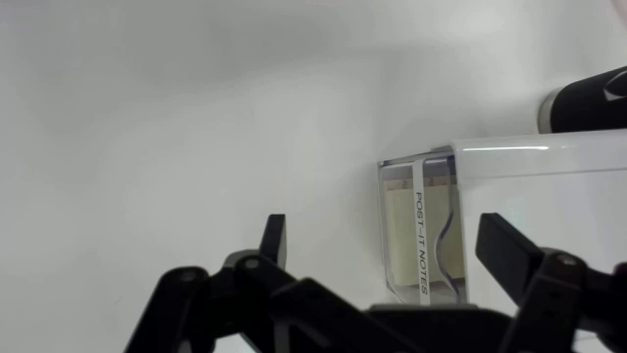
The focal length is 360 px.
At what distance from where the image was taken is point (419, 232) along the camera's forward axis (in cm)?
21.2

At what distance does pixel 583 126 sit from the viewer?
292 mm

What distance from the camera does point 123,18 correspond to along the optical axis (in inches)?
11.67

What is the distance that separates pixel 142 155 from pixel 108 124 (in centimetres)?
3.6

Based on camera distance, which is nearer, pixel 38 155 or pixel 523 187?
pixel 523 187

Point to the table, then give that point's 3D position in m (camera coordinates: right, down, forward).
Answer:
(196, 171), at (-0.099, -0.006, 0.299)

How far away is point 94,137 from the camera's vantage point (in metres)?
0.29

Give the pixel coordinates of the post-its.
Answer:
[399, 236]

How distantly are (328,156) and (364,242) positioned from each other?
3.24 inches

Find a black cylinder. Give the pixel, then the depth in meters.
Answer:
(582, 106), 0.294 meters

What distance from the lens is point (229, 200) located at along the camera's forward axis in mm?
302

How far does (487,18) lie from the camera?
338 mm

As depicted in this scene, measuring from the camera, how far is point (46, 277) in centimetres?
28.3

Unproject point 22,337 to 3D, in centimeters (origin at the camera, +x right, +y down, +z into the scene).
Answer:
(-22.8, 12.3, 28.0)

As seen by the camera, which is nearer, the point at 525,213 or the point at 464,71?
the point at 525,213

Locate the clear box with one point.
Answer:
(433, 235)

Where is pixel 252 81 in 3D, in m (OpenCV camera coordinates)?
(-0.054, -0.084, 0.308)

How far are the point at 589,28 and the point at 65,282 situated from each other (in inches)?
20.66

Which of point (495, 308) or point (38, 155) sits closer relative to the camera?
point (495, 308)

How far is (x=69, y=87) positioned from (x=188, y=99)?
9.3 centimetres

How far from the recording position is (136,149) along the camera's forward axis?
0.29 meters
